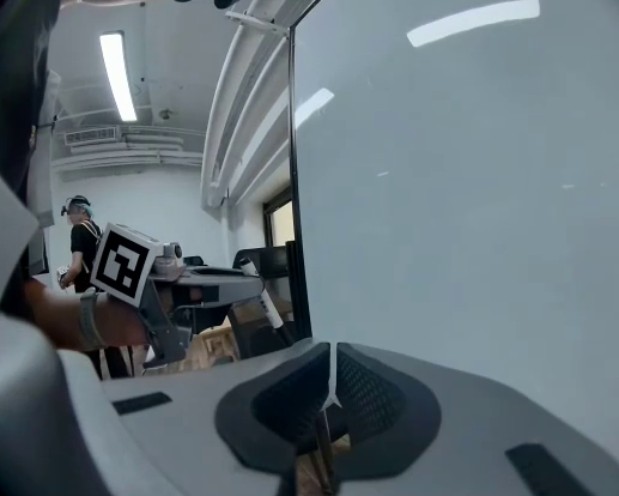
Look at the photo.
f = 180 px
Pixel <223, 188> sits 229.9 cm from the camera.
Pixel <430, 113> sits 12.5 cm from the camera.
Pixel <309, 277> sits 30.3 cm from the camera.
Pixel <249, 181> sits 217.4 cm from the camera.
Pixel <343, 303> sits 24.2 cm from the camera.
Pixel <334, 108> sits 22.2 cm from the camera.
